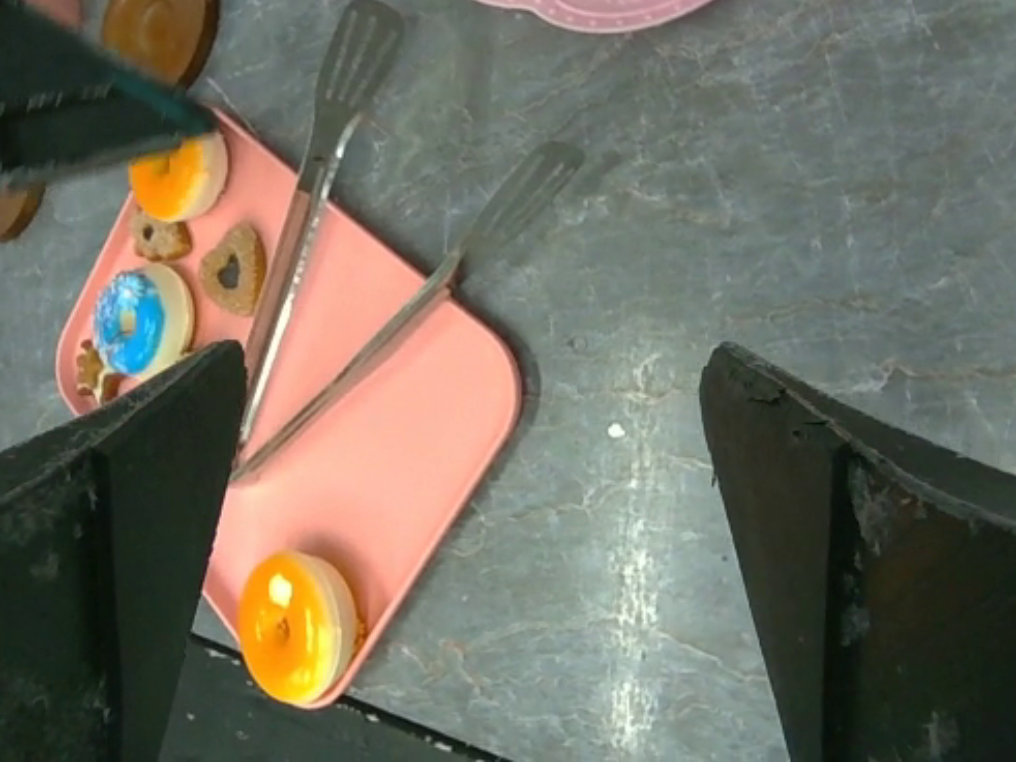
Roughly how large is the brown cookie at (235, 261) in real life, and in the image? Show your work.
Physical size ≈ 4.9 cm
Edge pixels: (221, 304), (248, 224)
Size in the image = √((248 - 221)² + (304 - 224)²) = 84 px
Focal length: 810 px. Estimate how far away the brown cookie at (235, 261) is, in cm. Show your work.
Distance = focal length · physical size / size in the image = 810 · 4.9 / 84 = 47.3 cm
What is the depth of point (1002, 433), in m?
0.28
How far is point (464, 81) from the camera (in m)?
0.41
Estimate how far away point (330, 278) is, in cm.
43.8
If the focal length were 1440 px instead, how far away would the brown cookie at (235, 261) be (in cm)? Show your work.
Distance = focal length · physical size / size in the image = 1440 · 4.9 / 84 = 84.0 cm
